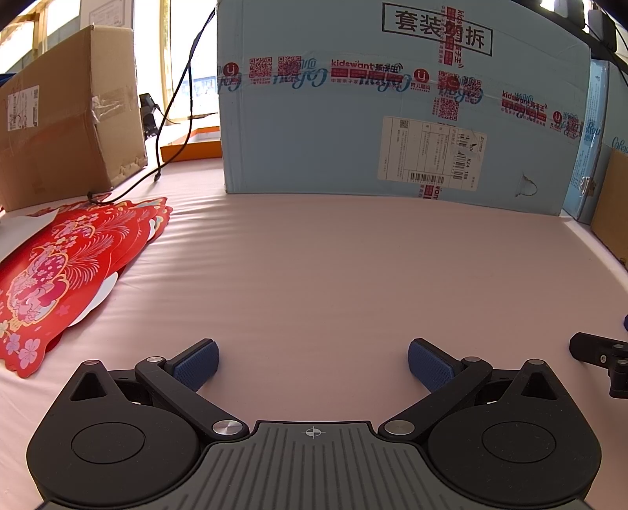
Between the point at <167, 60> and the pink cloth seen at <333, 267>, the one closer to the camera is the pink cloth seen at <333, 267>.
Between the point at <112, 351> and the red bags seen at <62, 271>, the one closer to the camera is the point at <112, 351>.
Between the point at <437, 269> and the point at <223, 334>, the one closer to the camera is the point at <223, 334>.
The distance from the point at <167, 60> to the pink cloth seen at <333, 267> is 217 centimeters.
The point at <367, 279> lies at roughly 21 centimeters from the camera.
